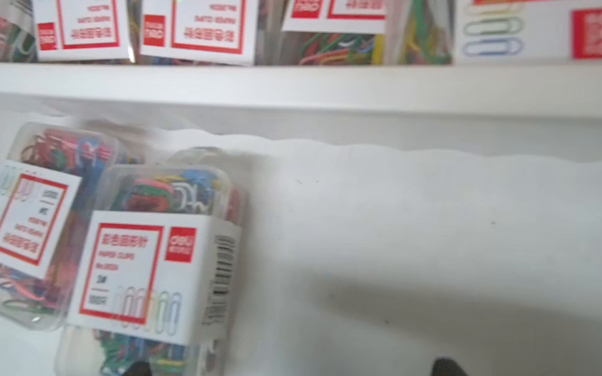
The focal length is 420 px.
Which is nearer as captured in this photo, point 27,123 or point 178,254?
point 178,254

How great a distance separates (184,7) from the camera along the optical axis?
14.0 centimetres

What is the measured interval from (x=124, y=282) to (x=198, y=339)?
31 mm

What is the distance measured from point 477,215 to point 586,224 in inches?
1.08

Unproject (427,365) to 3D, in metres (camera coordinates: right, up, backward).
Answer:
(0.036, -0.046, -0.125)

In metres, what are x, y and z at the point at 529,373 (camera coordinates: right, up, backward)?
(0.060, -0.045, -0.116)

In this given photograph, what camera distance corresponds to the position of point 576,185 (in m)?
0.122

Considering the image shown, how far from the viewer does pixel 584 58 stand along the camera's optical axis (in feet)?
0.271

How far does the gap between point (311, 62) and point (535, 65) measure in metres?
0.068

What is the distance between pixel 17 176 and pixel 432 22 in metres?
0.163

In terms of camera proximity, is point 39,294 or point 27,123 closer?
point 39,294

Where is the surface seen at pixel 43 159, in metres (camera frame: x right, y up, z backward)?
(-0.104, 0.011, -0.165)

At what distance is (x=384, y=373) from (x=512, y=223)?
0.055 meters

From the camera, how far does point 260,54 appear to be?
0.134m

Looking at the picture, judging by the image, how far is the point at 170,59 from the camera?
0.147 meters

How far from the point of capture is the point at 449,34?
0.314ft

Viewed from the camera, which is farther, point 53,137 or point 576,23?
point 53,137

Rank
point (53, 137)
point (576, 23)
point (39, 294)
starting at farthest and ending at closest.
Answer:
1. point (53, 137)
2. point (39, 294)
3. point (576, 23)

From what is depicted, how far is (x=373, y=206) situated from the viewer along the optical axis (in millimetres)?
140

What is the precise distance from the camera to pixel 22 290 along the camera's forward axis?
5.85 inches

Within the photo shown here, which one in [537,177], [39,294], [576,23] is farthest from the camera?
[39,294]

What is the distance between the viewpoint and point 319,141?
15.1 cm

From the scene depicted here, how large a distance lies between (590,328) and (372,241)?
0.060 m
